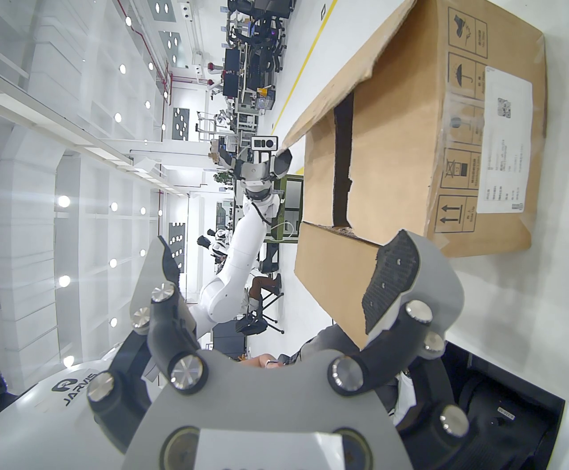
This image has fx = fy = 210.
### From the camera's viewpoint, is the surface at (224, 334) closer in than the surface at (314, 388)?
No

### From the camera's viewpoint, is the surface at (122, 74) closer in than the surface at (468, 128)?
No

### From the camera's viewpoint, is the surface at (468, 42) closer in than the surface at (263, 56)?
Yes

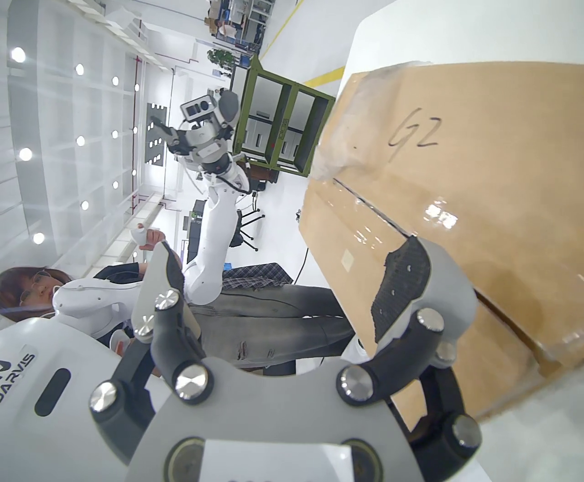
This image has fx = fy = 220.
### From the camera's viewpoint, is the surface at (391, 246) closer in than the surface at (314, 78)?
Yes

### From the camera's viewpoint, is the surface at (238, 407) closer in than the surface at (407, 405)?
Yes

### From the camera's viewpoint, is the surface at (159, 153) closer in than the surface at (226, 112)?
No

